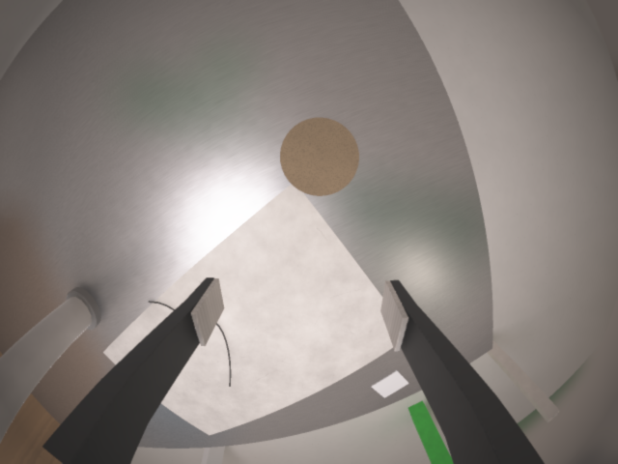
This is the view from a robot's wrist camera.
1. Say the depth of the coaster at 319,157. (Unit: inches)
12.6 inches
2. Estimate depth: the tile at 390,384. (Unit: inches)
17.4 inches
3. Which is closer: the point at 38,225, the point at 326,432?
The point at 38,225
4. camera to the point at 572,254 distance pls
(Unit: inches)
56.7 inches
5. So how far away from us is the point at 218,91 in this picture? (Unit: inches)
11.5 inches
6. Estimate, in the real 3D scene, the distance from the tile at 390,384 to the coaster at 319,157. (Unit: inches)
17.9 inches
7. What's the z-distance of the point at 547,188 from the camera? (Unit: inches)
49.5 inches
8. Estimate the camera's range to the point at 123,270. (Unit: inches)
13.6 inches
